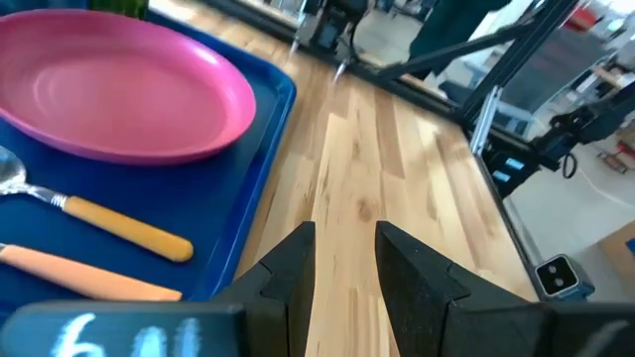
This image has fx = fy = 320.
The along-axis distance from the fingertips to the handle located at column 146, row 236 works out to 11.9 cm.
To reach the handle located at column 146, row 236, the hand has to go left.
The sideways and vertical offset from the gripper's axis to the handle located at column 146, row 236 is 14.4 cm to the left and 6.8 cm down.
